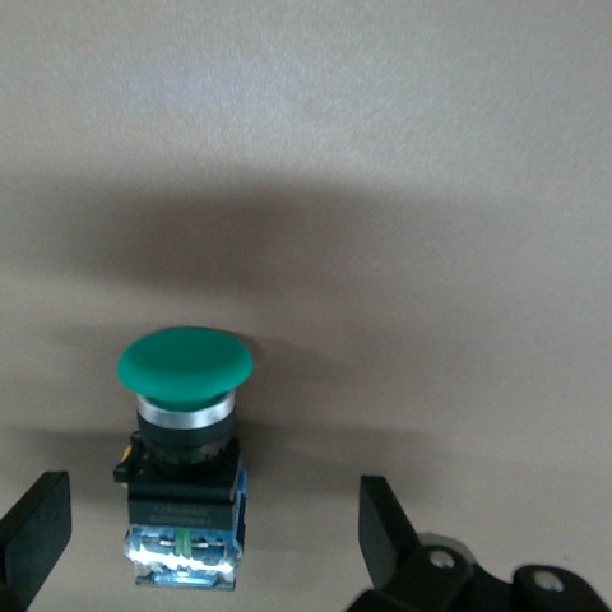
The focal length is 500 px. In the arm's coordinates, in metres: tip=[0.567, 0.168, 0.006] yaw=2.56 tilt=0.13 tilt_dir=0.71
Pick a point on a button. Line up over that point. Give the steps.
Button: at (182, 446)
Spot straight below the gripper: (219, 487)
Gap right in the picture ≈ -0.008 m
Gap up in the picture ≈ 0.026 m
Picture right, in the arm's axes = (cos(yaw), sin(yaw)) = (cos(2.56), sin(2.56)) = (-0.836, 0.549)
Picture up, in the arm's axes = (-sin(yaw), cos(yaw)) = (-0.549, -0.836)
Move = gap right * picture right + gap up * picture up = -0.008 * (-0.836, 0.549) + 0.026 * (-0.549, -0.836) = (-0.008, -0.026) m
New position = tip + move = (0.567, 0.168) + (-0.008, -0.026) = (0.559, 0.142) m
Distance to move = sqrt((-0.008)^2 + (-0.026)^2) = 0.027 m
Already lined up (within 0.02 m)? 0.027 >= 0.02, so no
